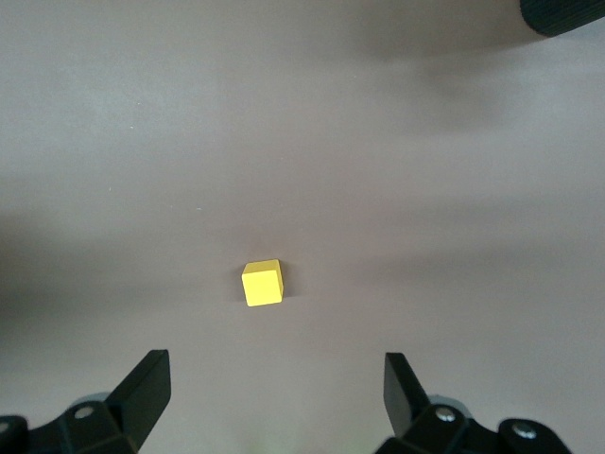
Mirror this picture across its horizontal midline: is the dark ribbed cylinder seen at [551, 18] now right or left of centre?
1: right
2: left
1
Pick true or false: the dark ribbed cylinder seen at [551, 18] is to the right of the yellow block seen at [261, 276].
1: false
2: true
2
